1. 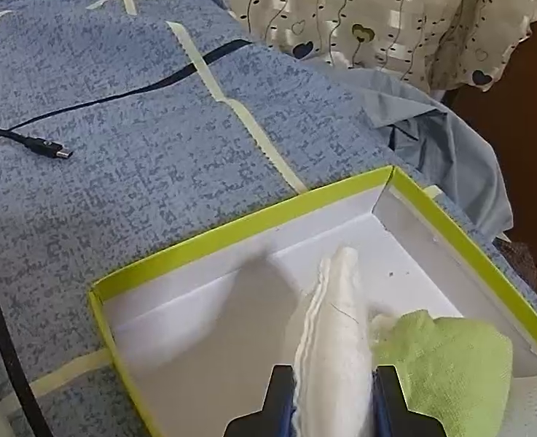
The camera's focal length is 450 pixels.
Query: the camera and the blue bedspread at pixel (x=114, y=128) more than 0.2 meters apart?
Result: Yes
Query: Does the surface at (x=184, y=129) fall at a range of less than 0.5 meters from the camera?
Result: Yes
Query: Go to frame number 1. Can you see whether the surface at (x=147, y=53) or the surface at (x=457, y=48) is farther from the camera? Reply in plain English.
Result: The surface at (x=457, y=48) lies farther out.
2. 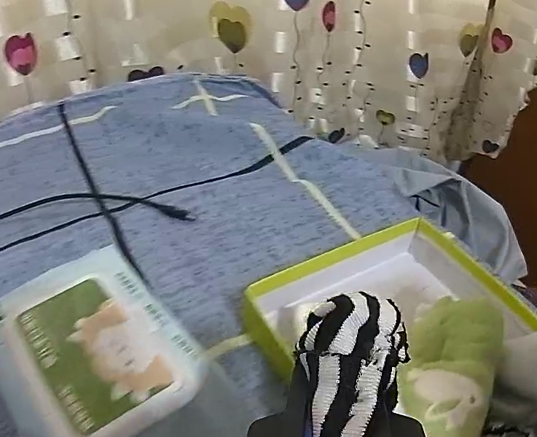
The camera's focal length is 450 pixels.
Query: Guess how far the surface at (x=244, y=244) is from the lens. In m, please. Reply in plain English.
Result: It's roughly 0.332 meters from the lens.
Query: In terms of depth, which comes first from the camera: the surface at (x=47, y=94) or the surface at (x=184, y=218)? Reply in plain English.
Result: The surface at (x=184, y=218) is nearer.
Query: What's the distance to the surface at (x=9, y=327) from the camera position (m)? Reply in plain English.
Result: Depth: 0.184 meters.
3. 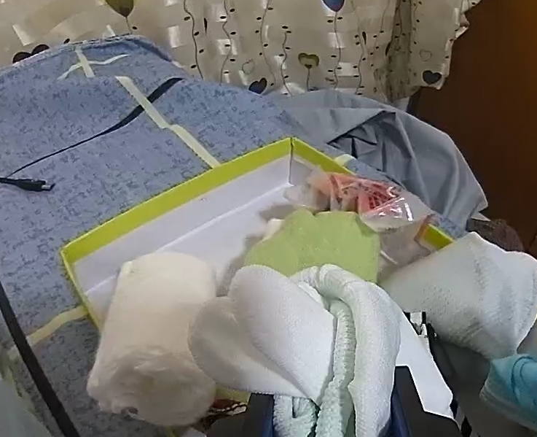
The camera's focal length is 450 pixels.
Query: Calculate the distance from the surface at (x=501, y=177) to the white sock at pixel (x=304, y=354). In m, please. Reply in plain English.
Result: 0.948 meters or so.
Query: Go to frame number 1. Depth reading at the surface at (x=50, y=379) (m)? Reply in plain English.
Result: The surface at (x=50, y=379) sits about 0.151 meters away.
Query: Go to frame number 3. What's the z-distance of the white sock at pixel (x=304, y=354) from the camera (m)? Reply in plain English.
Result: The white sock at pixel (x=304, y=354) sits about 0.094 meters away.
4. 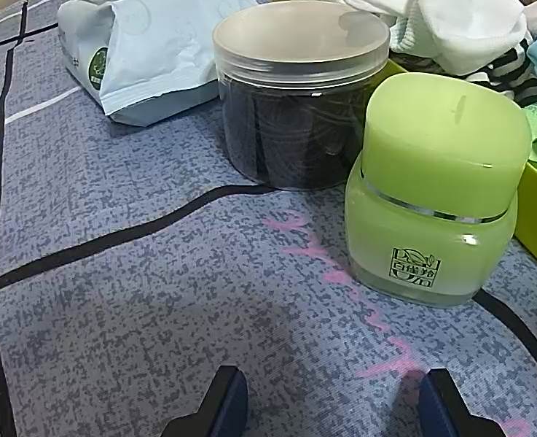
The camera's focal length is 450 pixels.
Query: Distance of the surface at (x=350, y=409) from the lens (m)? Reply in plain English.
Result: 0.115 meters from the camera.
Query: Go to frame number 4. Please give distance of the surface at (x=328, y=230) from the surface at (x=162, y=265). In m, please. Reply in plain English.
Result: 0.063 meters or so.
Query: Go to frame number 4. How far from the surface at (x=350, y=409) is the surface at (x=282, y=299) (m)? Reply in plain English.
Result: Best guess: 0.043 meters.
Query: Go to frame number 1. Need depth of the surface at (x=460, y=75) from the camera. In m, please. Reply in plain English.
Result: Roughly 0.779 meters from the viewpoint.
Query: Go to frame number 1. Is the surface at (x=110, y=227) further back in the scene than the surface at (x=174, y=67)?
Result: No
